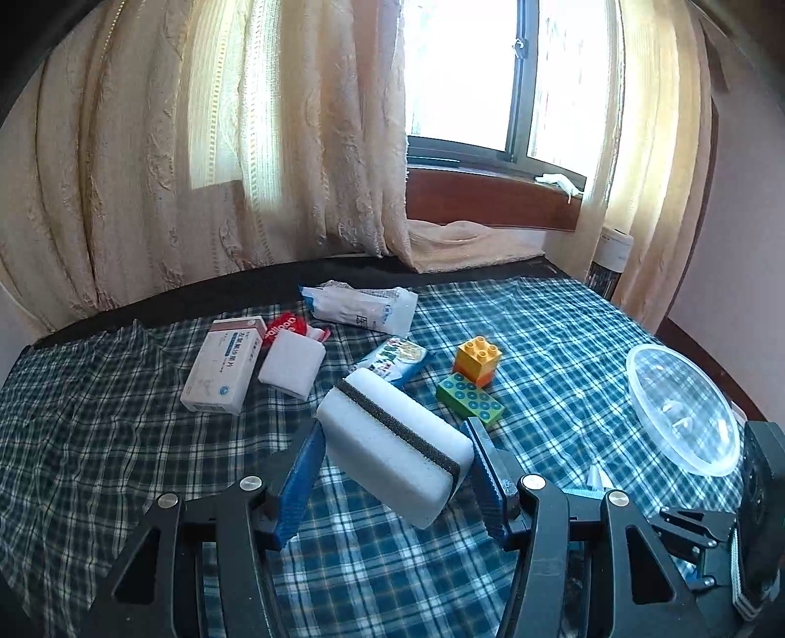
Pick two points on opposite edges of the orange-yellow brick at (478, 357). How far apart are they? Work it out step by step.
True size ≈ 4.2 cm
Edge pixels: (465, 378), (488, 342)
Size in the image = sqrt((488 - 465)^2 + (378 - 342)^2) = 43 px
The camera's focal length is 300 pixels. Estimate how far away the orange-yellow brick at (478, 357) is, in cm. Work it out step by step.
Distance = focal length * true size / size in the image = 300 * 4.2 / 43 = 29.3 cm
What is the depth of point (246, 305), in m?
0.383
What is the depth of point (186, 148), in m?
0.285
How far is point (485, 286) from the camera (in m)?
0.472
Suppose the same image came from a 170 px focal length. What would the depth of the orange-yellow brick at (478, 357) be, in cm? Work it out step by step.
Distance = focal length * true size / size in the image = 170 * 4.2 / 43 = 16.6 cm
